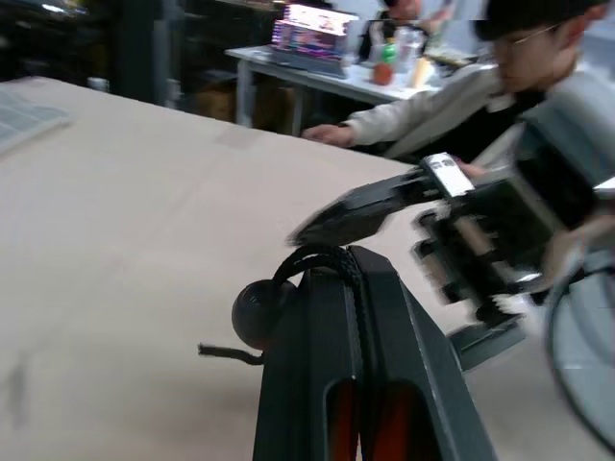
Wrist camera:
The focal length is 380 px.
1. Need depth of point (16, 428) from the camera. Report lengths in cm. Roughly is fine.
around 20 cm
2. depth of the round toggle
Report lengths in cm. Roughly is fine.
around 10 cm
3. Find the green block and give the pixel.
green block not visible
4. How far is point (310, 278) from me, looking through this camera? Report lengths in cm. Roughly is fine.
around 8 cm
